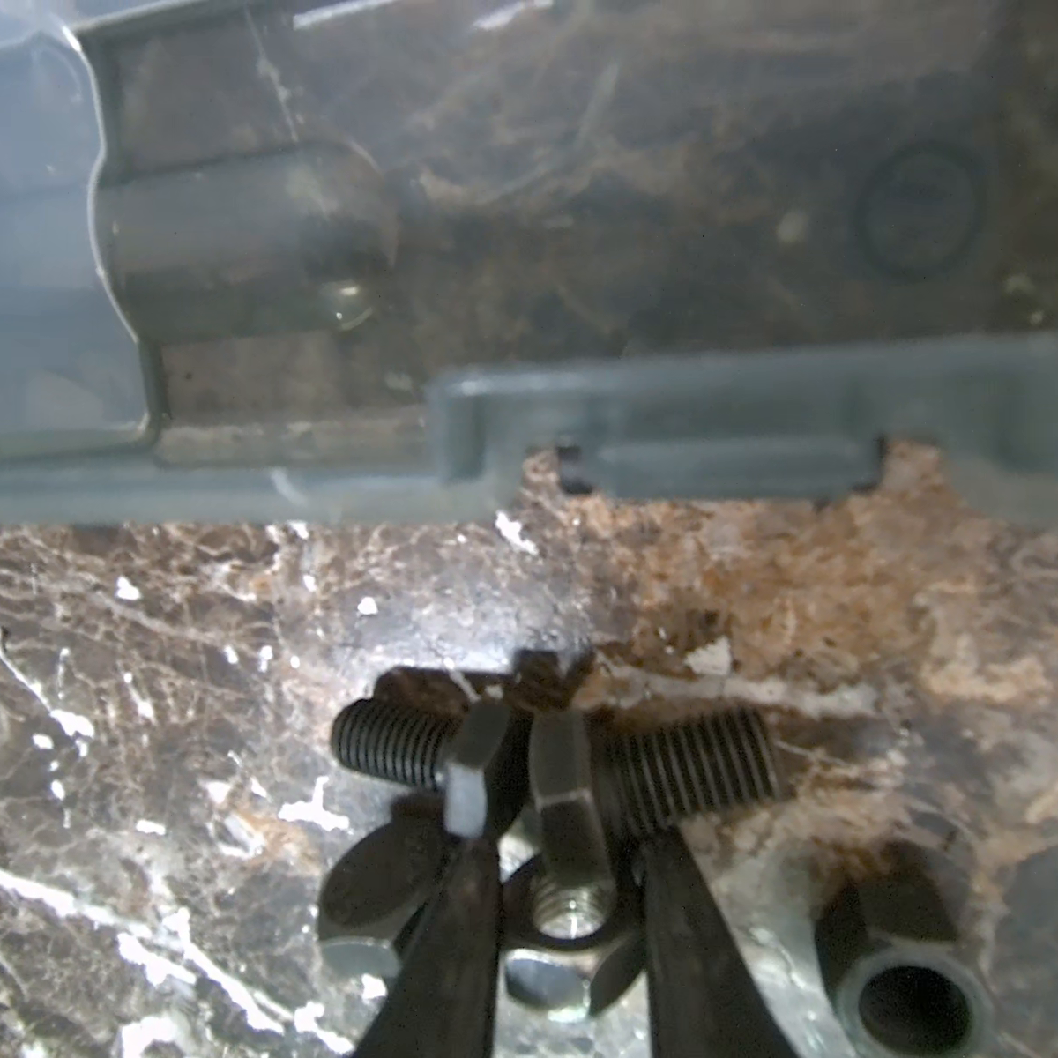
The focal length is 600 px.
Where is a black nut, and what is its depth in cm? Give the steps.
Pixel: (913, 1008)
Opposite edges: (830, 999), (957, 938)
Apparent size = √((957 - 830)² + (999 - 938)²) = 141 px
Real size ≈ 1.9 cm
Distance from the camera = focal length × real size / apparent size = 600 × 1.9 / 141 = 8.1 cm
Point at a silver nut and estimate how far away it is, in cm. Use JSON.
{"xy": [567, 975], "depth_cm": 8.0}
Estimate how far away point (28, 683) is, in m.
0.125
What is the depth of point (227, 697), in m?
0.114
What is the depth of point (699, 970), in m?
0.066
